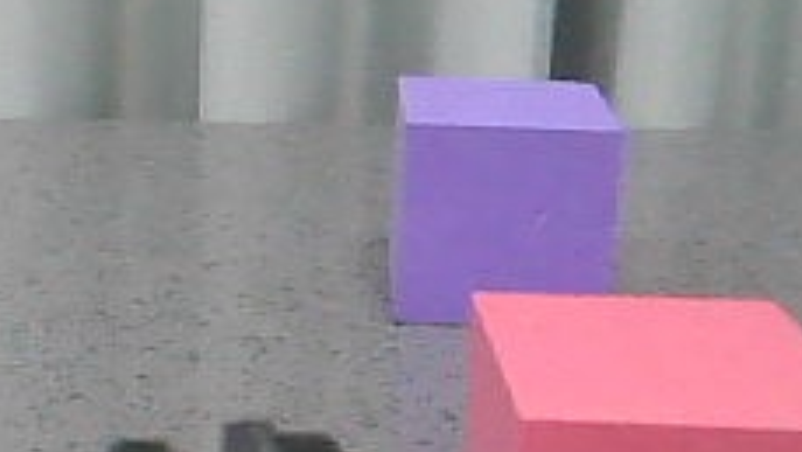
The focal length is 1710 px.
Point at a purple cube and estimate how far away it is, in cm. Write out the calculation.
Pixel: (509, 166)
Edge pixels: (392, 197), (616, 207)
Apparent size = √((616 − 392)² + (207 − 197)²) = 224 px
Real size ≈ 6.2 cm
Distance = focal length × real size / apparent size = 1710 × 6.2 / 224 = 47.3 cm
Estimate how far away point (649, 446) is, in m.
0.284
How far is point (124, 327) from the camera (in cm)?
48.6
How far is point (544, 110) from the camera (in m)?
0.495
